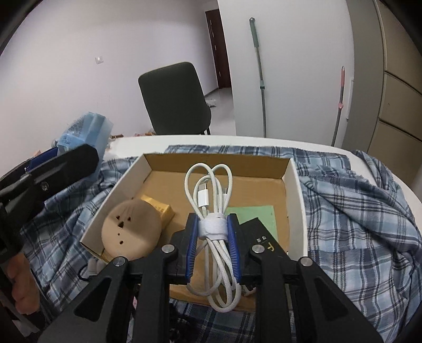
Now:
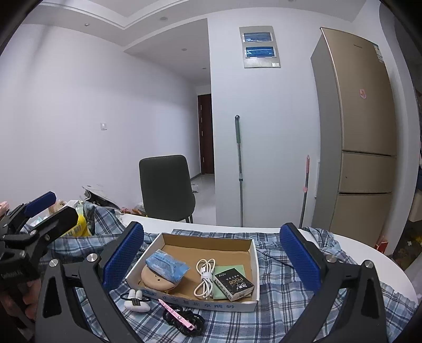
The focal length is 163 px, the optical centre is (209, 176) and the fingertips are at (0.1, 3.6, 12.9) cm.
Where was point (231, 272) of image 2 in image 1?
[252, 227]
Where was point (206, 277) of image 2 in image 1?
[212, 232]
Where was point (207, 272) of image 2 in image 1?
[214, 215]
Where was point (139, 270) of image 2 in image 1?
[99, 224]
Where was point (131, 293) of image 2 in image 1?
[90, 266]
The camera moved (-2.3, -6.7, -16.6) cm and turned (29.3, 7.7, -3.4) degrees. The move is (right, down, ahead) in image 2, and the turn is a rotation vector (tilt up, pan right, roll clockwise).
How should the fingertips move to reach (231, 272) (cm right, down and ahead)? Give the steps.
Match in image 1: (252, 227)
Lens distortion: too large to triangulate
Depth by eye ≈ 27.5 cm
Right of the camera ≈ 4.1 cm
Down from the camera ≈ 18.7 cm
From the fingertips = (right, down, depth) − fingertips = (4.1, 18.7, 27.5) − (0.1, 3.6, 12.9) = (4.0, 15.1, 14.6) cm
Between the fingers? no
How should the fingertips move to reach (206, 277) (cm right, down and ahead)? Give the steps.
Match in image 1: (212, 232)
Lens distortion: too large to triangulate
Depth by eye ≈ 27.3 cm
Right of the camera ≈ -0.6 cm
Down from the camera ≈ 19.7 cm
From the fingertips = (right, down, depth) − fingertips = (-0.6, 19.7, 27.3) − (0.1, 3.6, 12.9) = (-0.7, 16.1, 14.4) cm
Between the fingers? no
